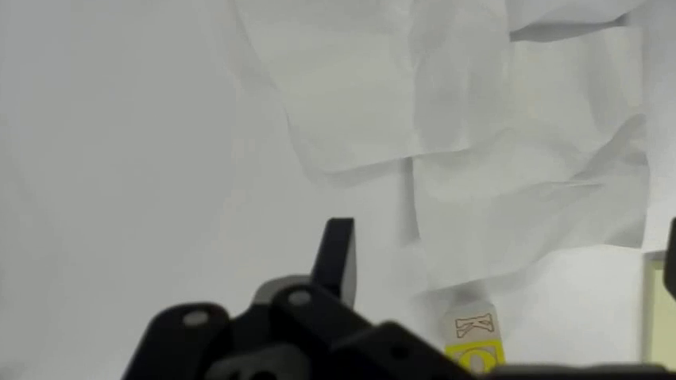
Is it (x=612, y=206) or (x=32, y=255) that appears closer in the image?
(x=612, y=206)

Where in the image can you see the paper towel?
(369, 54)

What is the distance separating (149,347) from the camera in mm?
106

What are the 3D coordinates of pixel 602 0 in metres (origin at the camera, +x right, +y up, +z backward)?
(0.123, 0.088, -0.255)

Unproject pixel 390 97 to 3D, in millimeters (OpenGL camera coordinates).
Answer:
(26, 46, -285)

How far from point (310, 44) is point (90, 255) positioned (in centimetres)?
18.1

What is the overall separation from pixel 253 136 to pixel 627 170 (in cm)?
19.5

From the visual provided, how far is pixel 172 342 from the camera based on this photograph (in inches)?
4.18

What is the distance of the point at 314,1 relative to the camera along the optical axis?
0.275 m

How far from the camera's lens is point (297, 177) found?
1.032 ft

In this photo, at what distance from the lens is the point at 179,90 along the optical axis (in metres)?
0.305

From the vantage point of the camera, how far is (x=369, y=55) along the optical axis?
0.917ft

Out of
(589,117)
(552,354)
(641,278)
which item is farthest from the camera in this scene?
(552,354)

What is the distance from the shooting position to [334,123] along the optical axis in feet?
0.973

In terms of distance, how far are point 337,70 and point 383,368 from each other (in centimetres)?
21.5

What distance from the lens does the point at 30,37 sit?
1.000ft

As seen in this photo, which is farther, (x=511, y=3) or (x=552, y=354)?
(x=552, y=354)

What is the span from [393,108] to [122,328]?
0.713 ft
